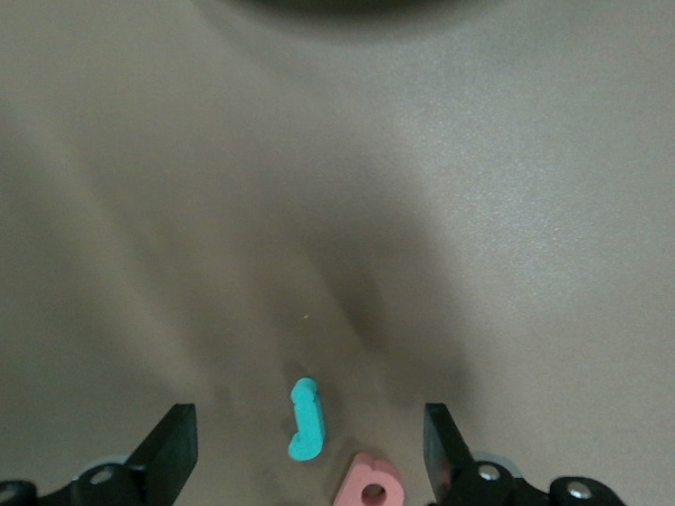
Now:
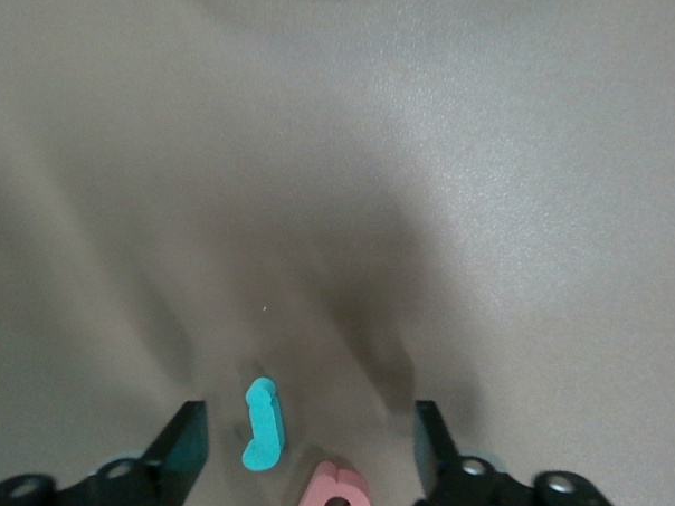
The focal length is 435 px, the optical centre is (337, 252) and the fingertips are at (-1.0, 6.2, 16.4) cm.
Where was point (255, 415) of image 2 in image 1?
[299, 411]
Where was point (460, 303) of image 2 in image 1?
[480, 309]
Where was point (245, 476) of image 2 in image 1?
[291, 466]
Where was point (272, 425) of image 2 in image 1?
[314, 419]
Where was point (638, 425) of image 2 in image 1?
[646, 417]
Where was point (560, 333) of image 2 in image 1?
[572, 335]
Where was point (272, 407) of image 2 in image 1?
[314, 403]
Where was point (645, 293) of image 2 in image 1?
[648, 298]
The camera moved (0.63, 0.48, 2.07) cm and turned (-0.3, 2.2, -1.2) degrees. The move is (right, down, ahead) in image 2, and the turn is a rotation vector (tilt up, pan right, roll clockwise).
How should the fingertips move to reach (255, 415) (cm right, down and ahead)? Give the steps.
In image 1: (299, 411)
Lens distortion: small
With the camera's turn undone = (299, 411) rotated by (0.3, -2.2, 1.2) degrees = (279, 408)
Parallax in x = 279 - 255 = 24 px
Pixels from centre = 279 - 337 = -58 px
Depth = (focal length * move right - pixels from centre * move ahead) / parallax = (435 * 0.63 - (-58) * 2.07) / 24 = (274.05 - (-120.06)) / 24 = 394.11 / 24 = 16.4 cm
Right of the camera = (x - centre x) * depth / focal length = (255 - 337) * 16.4 / 435 = -3.1 cm
Down from the camera = (y - centre y) * depth / focal length = (415 - 252) * 16.4 / 435 = 6.1 cm
Offset = (right, down, depth) - fingertips = (-3.1, 6.1, 16.4) - (-1.0, 6.2, 16.4) = (-2.1, -0.1, 0.0) cm
Between the fingers? maybe
